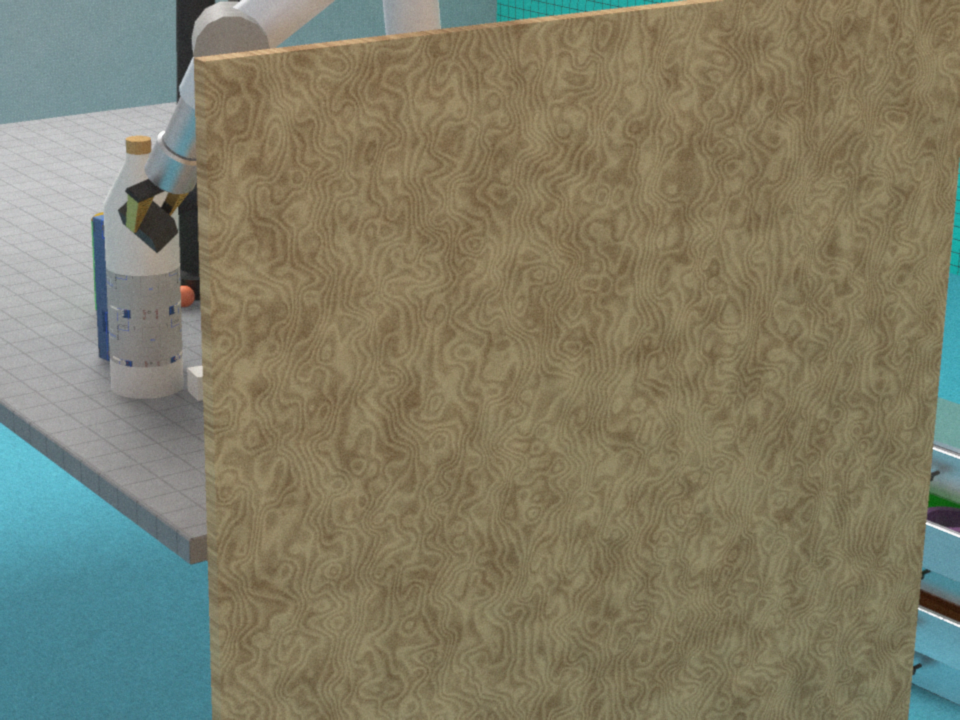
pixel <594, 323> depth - 2.38m
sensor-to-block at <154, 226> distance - 2.35m
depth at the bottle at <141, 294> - 2.59m
